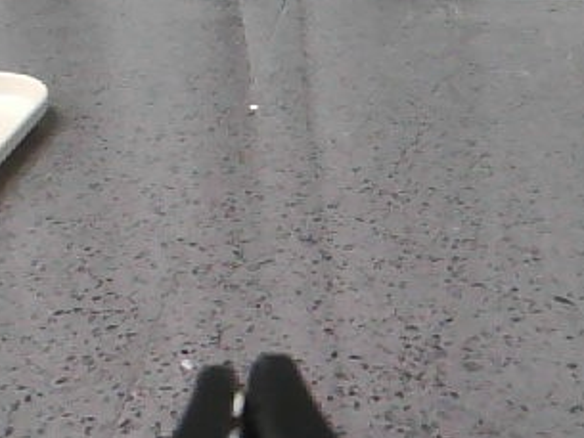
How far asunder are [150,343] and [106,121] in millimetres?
180

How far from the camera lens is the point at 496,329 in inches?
11.23

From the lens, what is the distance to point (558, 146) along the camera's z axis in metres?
0.403

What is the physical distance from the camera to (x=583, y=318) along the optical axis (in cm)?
29.0

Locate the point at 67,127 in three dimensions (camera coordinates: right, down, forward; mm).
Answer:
(-102, -42, 425)

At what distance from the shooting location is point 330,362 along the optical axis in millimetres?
271

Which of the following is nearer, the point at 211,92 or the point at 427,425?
the point at 427,425

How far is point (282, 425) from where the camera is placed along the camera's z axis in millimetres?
95

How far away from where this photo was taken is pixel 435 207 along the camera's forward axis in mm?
354

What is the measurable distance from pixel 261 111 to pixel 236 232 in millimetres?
118

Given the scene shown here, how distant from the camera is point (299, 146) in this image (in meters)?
0.407

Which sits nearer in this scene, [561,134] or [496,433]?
[496,433]

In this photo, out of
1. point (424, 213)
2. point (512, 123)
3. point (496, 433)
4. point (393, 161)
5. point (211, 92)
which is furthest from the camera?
point (211, 92)

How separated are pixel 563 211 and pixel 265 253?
0.371 ft

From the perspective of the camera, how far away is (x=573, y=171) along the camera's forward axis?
38.2 cm

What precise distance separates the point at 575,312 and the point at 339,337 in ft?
0.239

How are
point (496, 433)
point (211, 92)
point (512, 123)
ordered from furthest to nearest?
point (211, 92), point (512, 123), point (496, 433)

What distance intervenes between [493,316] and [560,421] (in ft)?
0.159

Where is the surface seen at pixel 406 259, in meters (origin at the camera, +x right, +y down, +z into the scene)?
(0.039, 0.013, 0.321)

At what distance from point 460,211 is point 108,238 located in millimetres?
129

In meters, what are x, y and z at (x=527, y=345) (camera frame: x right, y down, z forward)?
(0.067, 0.036, 0.278)

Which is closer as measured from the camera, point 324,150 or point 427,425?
point 427,425

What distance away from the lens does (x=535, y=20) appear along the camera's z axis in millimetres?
566
